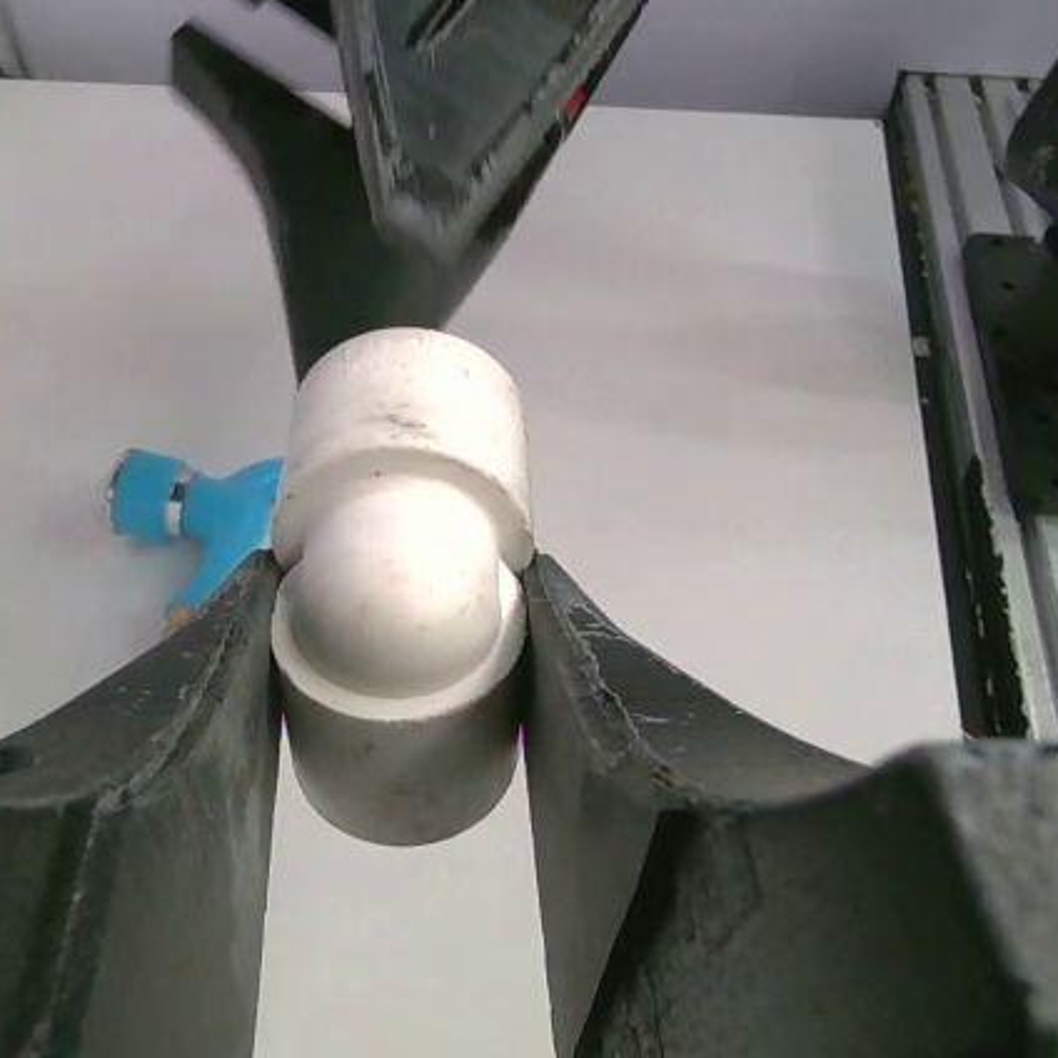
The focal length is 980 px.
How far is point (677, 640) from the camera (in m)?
0.38
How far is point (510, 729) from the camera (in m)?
0.13
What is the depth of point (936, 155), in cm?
60.3
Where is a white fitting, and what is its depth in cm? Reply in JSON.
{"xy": [400, 532], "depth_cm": 11.7}
